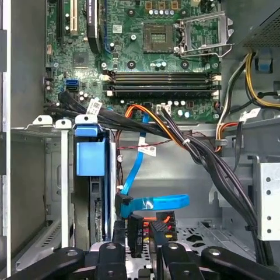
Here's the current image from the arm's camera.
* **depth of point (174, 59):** 33.4cm
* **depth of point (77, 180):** 18.2cm
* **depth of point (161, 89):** 31.6cm
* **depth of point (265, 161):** 23.7cm
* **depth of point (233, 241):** 28.4cm
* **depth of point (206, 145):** 27.7cm
